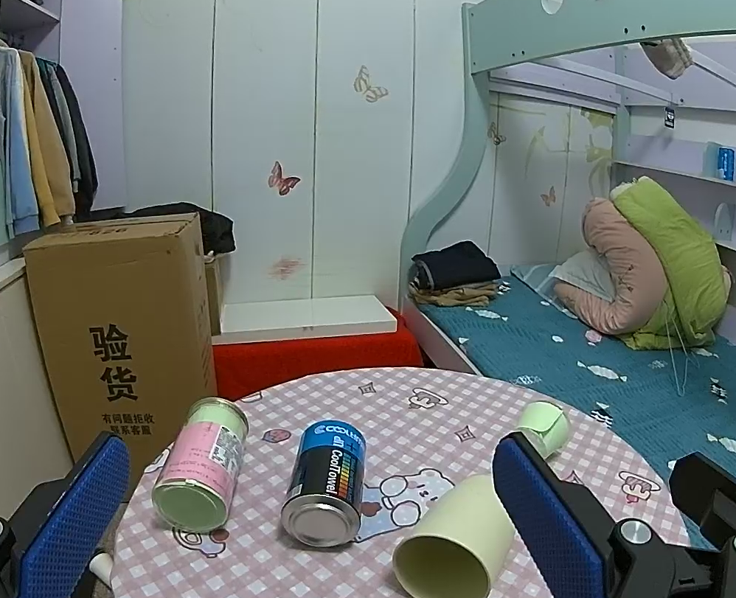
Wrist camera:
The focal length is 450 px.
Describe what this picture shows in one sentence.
Blue-padded gripper fingers reach toward a round table holding several cylindrical containers and a small pale green item, in a bedroom with a bed, hanging clothes and a large cardboard box.

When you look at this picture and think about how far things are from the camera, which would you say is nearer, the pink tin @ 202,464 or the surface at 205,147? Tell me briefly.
The pink tin @ 202,464 is in front.

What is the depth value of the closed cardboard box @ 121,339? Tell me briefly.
Depth: 1.0m.

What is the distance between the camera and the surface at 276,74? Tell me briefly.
Roughly 1.6m from the viewpoint.

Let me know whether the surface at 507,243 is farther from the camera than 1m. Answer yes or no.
yes

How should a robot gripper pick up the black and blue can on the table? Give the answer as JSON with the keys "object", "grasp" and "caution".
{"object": "black and blue can", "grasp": "close the fingers on opposite sides of its curved body", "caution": "grip gently but firmly so it does not slip, roll or dent"}

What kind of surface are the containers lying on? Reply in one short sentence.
They are on a round table with a pink and white checked pattern and cartoon drawings.

